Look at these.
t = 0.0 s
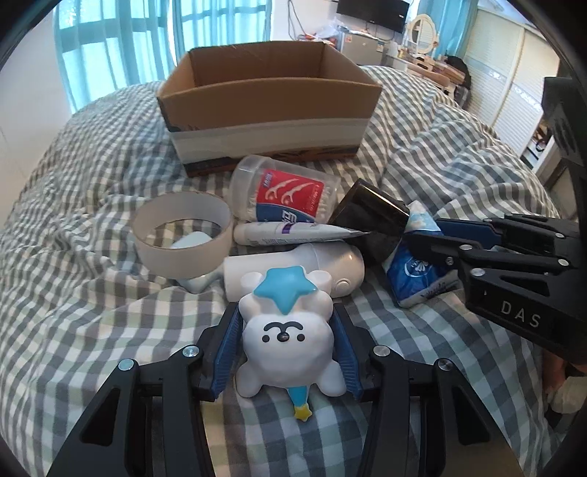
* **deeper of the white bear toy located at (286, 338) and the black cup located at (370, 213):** The black cup
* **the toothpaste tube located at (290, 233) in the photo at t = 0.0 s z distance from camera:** 0.159 meters
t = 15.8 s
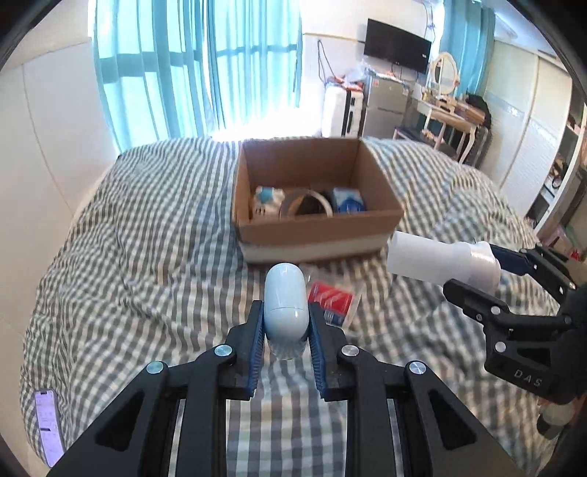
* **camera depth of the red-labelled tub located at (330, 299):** 0.255 meters
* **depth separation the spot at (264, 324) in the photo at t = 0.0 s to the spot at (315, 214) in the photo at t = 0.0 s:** 0.072 meters
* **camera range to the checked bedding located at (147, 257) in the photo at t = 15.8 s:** 0.330 meters
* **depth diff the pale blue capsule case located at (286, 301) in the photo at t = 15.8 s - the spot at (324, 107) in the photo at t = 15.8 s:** -1.732 meters
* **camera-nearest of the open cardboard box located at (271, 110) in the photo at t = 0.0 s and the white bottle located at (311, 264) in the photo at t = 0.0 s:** The white bottle
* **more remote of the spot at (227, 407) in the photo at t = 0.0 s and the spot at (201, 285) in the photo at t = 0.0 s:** The spot at (201, 285) in the photo at t = 0.0 s
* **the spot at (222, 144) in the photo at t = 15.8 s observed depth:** 0.564 meters
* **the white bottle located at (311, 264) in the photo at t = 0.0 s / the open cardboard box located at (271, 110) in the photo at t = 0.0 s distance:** 0.143 meters
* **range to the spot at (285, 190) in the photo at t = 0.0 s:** 0.169 meters
